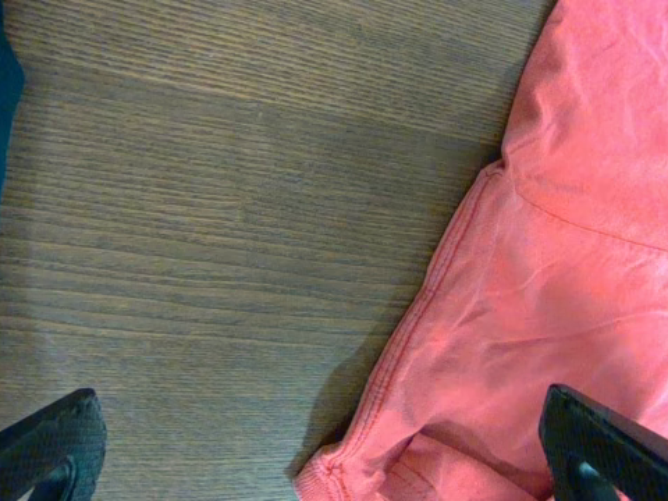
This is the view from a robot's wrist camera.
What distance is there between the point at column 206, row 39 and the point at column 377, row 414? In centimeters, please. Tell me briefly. They're about 18 cm apart.
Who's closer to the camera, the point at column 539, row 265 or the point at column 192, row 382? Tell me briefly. Looks like the point at column 192, row 382.
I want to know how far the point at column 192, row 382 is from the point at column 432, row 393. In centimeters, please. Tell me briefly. That's roughly 11 cm.
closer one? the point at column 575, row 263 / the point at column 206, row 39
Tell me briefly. I'd say the point at column 206, row 39.
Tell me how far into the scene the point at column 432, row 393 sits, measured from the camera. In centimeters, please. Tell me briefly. That's 22 cm.
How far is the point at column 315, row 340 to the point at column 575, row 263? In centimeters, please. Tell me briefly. Around 15 cm, point to point.
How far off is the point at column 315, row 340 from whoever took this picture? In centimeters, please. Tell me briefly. Close to 21 cm.
